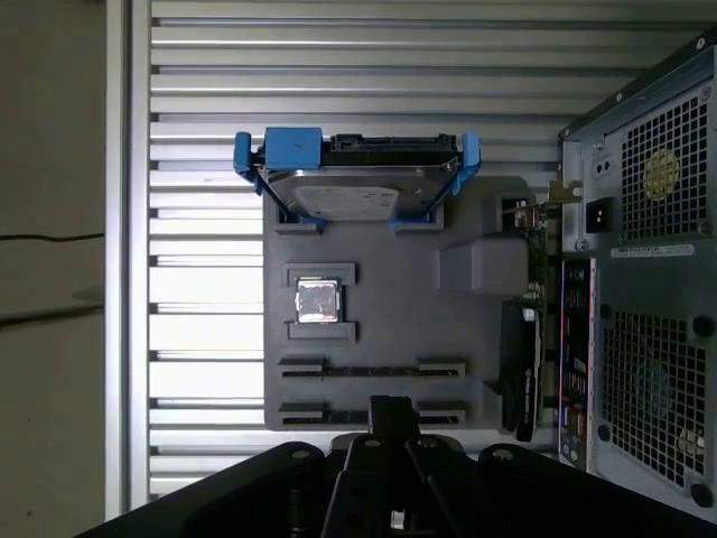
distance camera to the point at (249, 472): 10.0 cm
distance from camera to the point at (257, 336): 36.4 cm
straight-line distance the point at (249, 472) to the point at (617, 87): 41.3 cm
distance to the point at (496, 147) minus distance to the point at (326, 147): 15.5 cm
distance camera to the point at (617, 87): 36.7 cm
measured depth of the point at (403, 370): 35.6 cm
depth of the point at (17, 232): 121.1 cm
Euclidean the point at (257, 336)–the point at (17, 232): 121.9 cm
